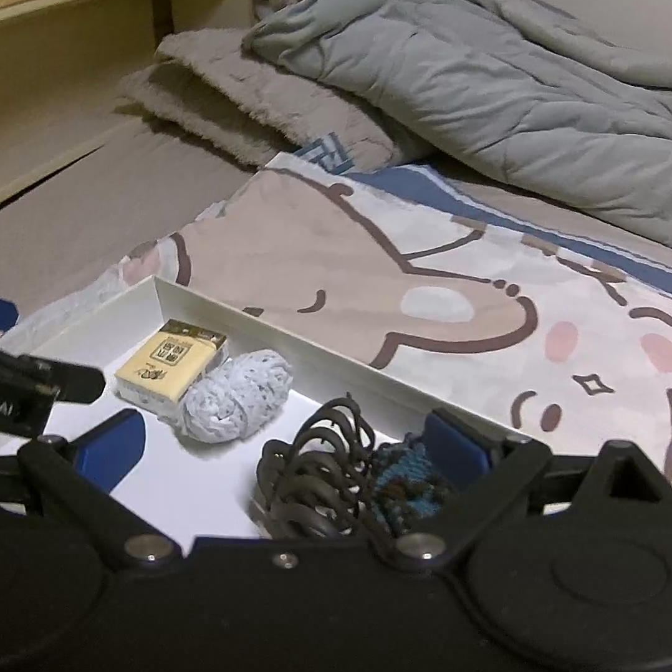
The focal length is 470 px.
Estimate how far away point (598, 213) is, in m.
0.517
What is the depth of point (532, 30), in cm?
66.1
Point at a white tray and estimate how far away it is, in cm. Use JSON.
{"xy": [193, 489], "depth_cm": 26.5}
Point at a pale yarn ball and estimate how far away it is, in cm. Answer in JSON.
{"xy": [228, 404], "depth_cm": 27.5}
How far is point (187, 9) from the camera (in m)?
0.958
